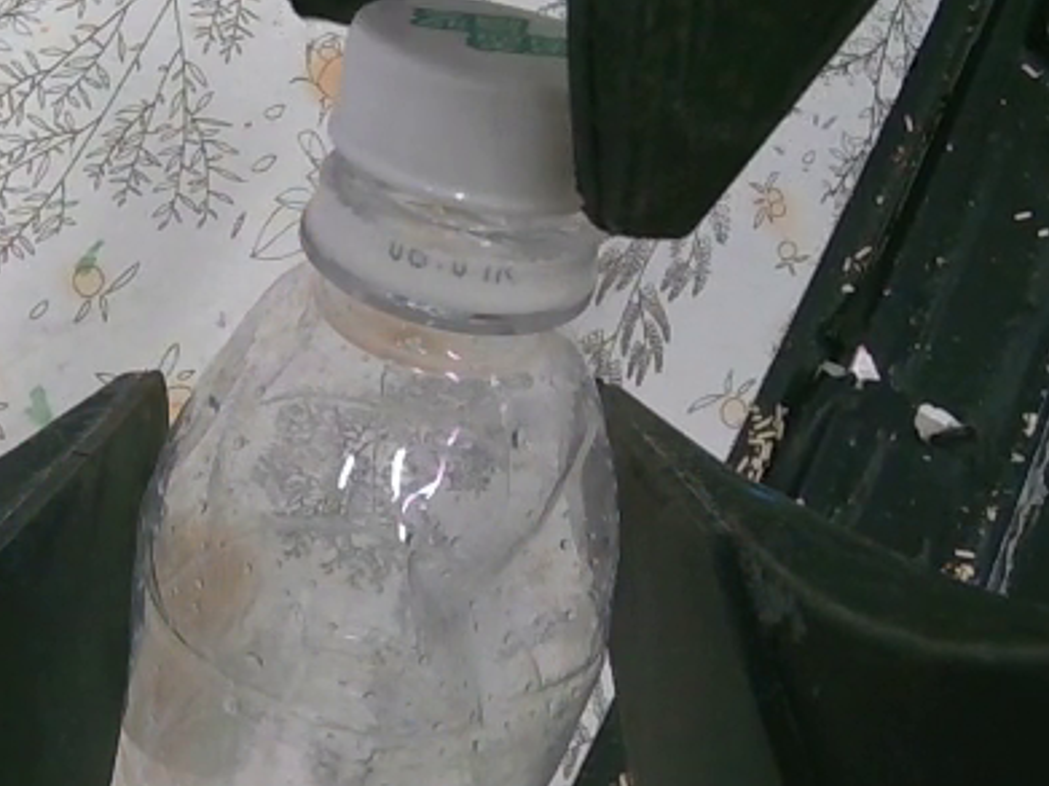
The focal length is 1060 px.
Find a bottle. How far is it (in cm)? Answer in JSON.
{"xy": [379, 551], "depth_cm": 10.7}
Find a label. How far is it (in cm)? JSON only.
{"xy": [492, 33], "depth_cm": 10.1}
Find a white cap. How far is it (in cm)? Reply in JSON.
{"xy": [454, 100], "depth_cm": 9.4}
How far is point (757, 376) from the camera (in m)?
0.304
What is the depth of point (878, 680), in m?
0.062
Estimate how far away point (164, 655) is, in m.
0.118
